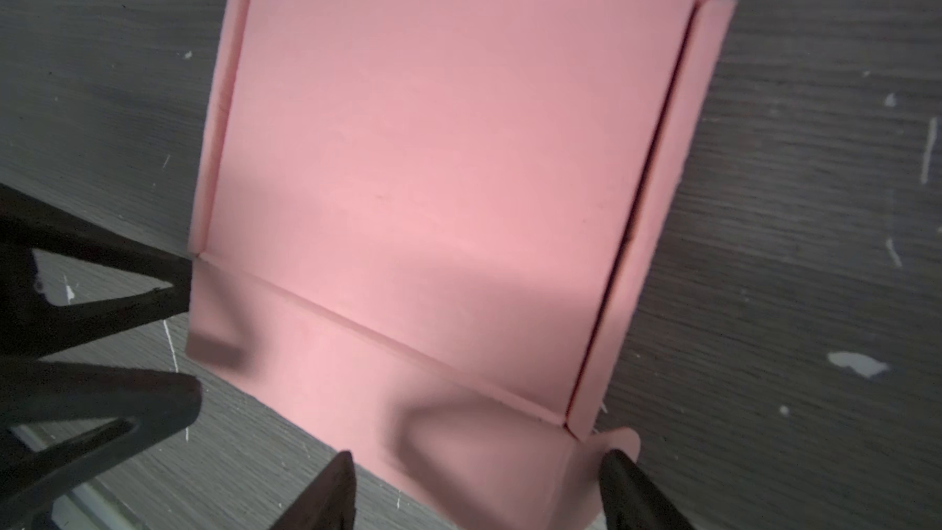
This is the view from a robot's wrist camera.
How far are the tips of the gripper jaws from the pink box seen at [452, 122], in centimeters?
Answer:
8.8 centimeters
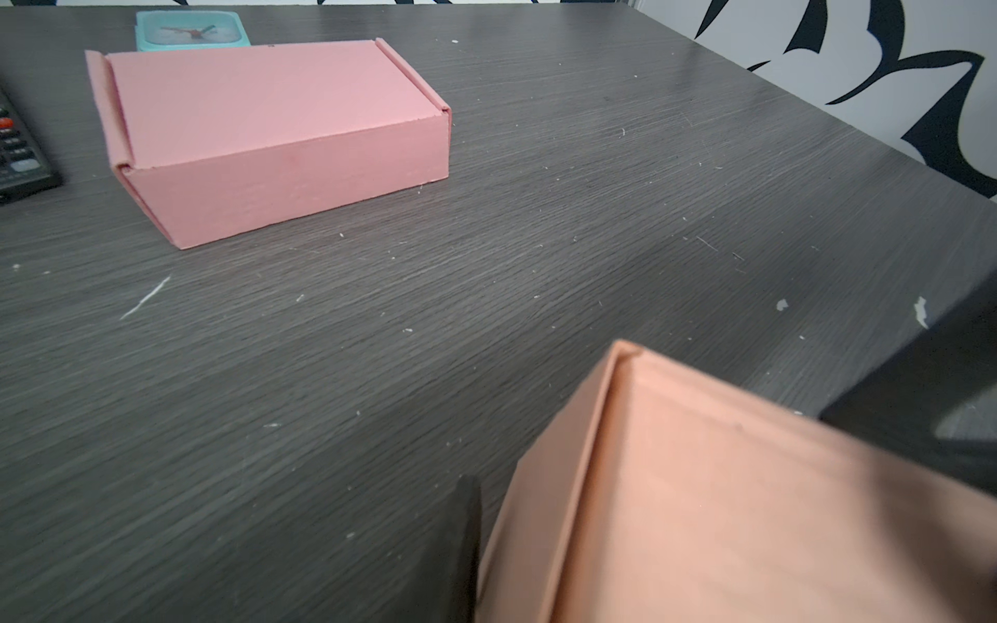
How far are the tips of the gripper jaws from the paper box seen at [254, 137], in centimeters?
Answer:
18.5 centimeters
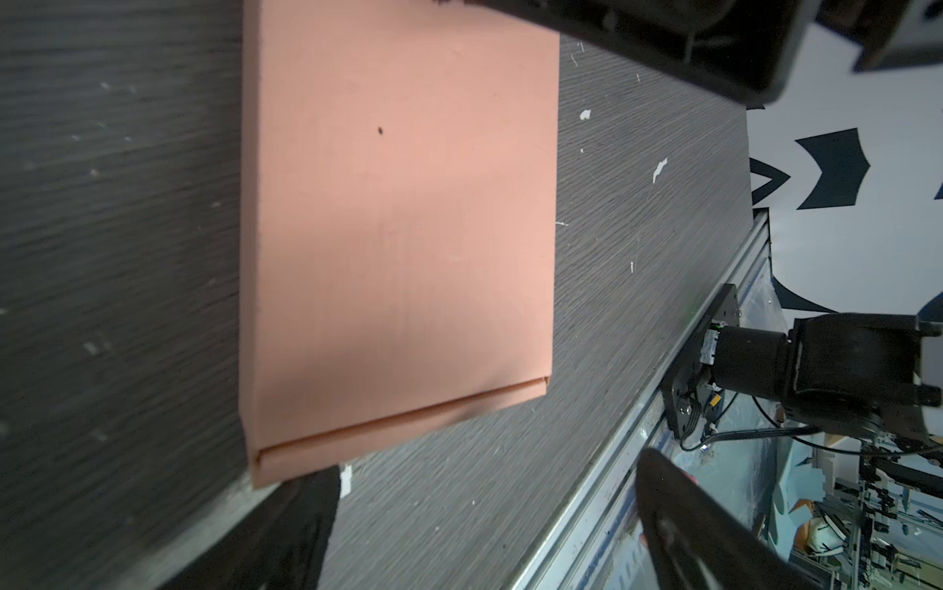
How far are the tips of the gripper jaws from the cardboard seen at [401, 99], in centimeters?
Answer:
10.2 centimeters
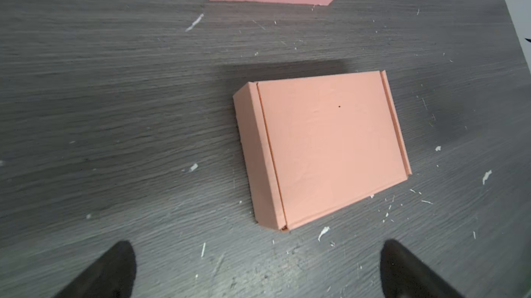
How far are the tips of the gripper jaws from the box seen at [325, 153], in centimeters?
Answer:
12.5 centimeters
